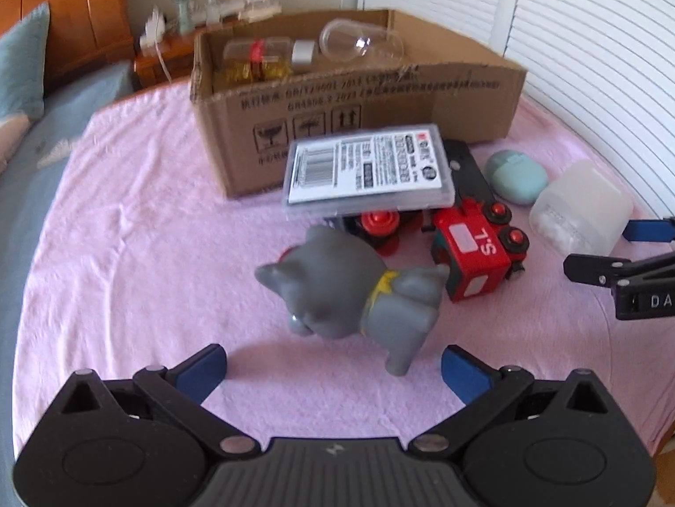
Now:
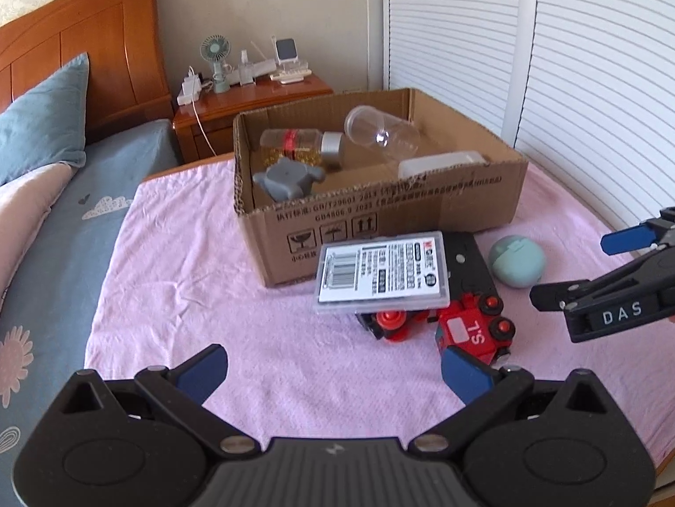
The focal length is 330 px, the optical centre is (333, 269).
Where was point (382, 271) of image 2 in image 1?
[368, 165]
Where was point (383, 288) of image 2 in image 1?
[370, 183]
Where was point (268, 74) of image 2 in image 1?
[235, 13]
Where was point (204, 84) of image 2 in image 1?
[168, 26]
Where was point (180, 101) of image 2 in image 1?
[143, 42]
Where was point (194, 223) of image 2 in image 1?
[147, 143]
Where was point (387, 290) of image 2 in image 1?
[376, 185]
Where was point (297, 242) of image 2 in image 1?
[265, 137]
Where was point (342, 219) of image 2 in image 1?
[320, 110]
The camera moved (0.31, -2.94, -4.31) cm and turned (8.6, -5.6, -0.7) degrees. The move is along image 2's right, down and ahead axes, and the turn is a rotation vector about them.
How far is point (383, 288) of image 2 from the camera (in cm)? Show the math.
In image 1: (370, 183)
Lens distortion: small
Corrected for the turn = (370, 183) rotated by (-8.6, 5.6, 0.7) degrees = (402, 234)
Parallax in y = 234 - 288 = -54 px
Pixels from centre = 234 - 269 = -35 px
Depth = (focal length * move down - pixels from centre * move ahead) / parallax = (330 * (-2.94) - (-35) * (-4.31)) / (-54) = (-970.2 - 150.85) / (-54) = -1121.05 / (-54) = 20.8 cm
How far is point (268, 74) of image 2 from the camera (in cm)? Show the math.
In image 1: (235, 13)
Lens distortion: too large to triangulate
Depth ≈ 98.7 cm
